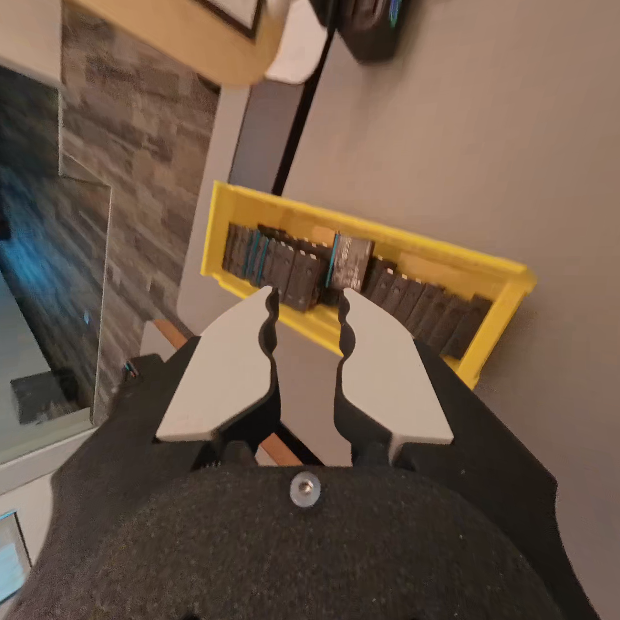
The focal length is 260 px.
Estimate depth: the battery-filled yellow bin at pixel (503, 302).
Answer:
Roughly 7.6 inches.
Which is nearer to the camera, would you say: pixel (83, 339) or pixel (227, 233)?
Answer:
Pixel (227, 233), I think.
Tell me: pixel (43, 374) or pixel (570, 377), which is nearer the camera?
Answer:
Should be pixel (570, 377).
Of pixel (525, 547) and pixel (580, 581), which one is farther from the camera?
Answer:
Probably pixel (580, 581).
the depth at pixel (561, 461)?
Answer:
Looks like 8.8 inches.
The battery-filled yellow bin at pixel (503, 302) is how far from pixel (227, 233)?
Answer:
Close to 10.9 inches.
